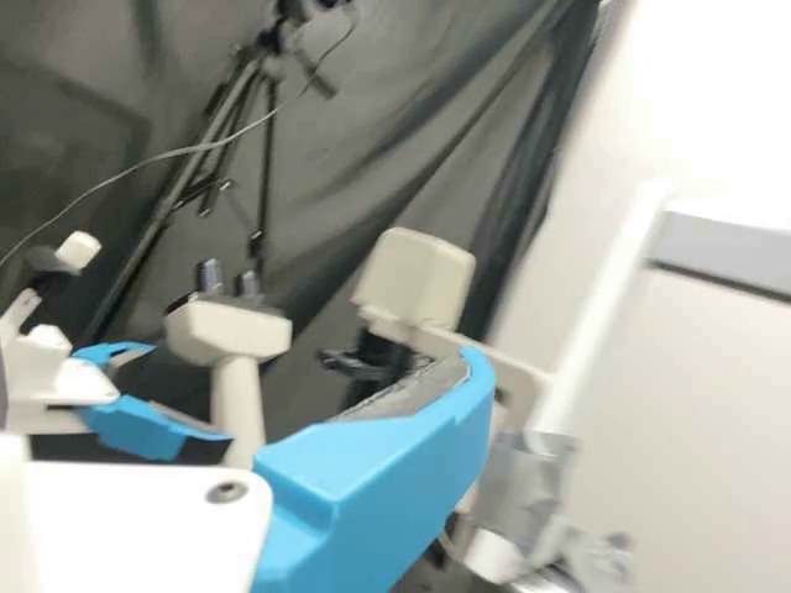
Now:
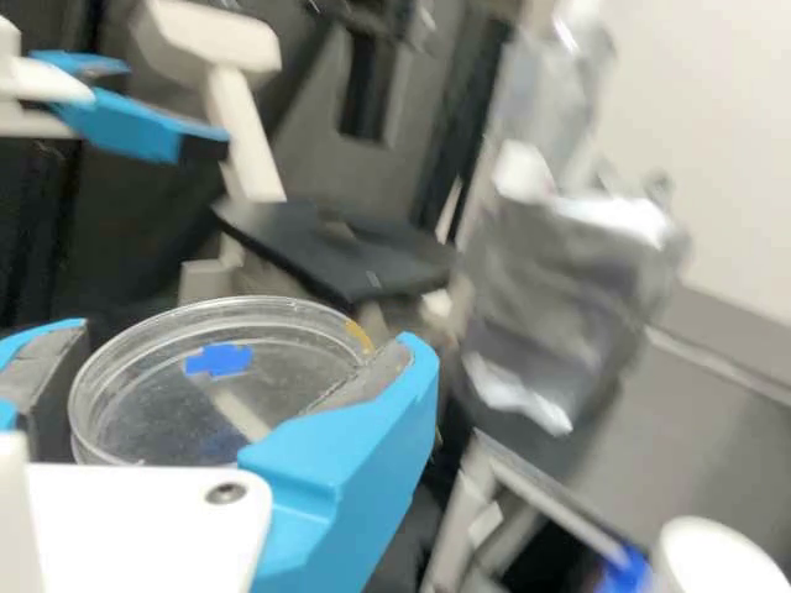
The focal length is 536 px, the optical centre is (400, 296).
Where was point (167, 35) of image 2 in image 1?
[197, 333]
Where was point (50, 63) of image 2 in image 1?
[87, 361]
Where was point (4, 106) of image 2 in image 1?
[34, 411]
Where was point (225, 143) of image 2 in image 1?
[227, 441]
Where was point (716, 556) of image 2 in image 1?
out of view
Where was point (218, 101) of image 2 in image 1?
[228, 387]
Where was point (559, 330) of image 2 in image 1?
out of view
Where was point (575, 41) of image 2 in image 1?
[546, 448]
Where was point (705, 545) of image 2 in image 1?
out of view
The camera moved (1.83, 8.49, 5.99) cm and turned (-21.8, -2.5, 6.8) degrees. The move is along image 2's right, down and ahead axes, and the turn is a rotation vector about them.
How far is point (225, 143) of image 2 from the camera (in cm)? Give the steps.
In image 1: (227, 441)
Lens distortion: small
Corrected for the turn = (227, 441) rotated by (21.8, 2.5, -6.8) degrees = (264, 251)
Shift in y = 251 - 143 = 108 px
Pixels from centre = 251 - 296 = -45 px
Depth = (focal length * move down - pixels from centre * move ahead) / shift = (536 * 8.49 - (-45) * 5.99) / 108 = (4550.64 - (-269.55)) / 108 = 4820.19 / 108 = 44.6 cm
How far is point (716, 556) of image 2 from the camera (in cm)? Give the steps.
In image 1: out of view, so can't triangulate
Depth by eye ~ 18.4 cm
